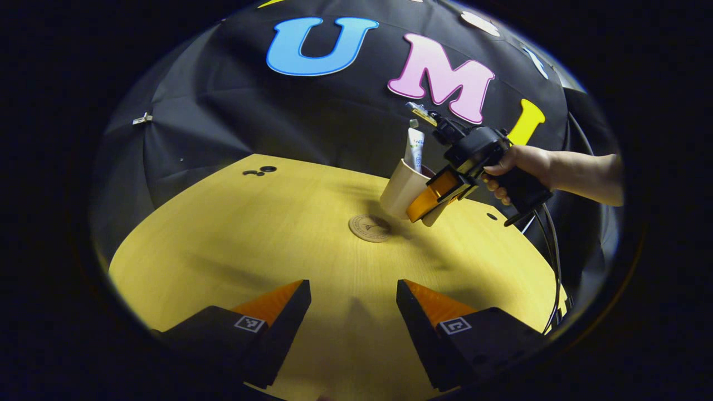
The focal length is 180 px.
Tell me how far into the scene point x=238, y=166 sits, measured from the camera. about 0.457m
Point x=369, y=276 is how far from the camera? about 0.237m
I'd like to know the distance between point x=238, y=166 and point x=483, y=306. about 0.716m
Verify: point x=483, y=306 has smaller depth from the camera than point x=339, y=186. Return a boolean. true
